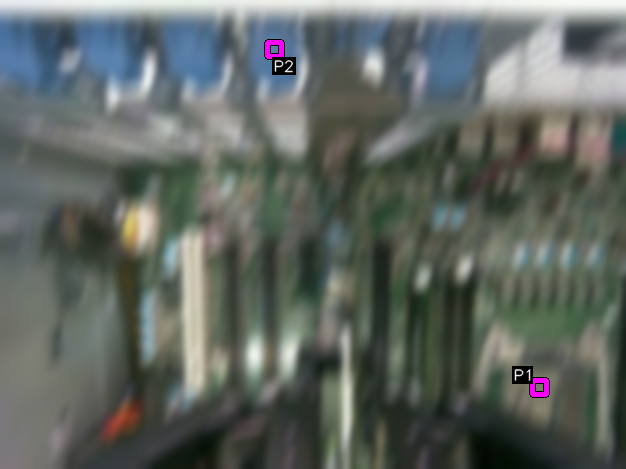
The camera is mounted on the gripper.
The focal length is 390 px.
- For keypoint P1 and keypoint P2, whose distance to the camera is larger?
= keypoint P1
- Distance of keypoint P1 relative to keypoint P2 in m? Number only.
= 0.232
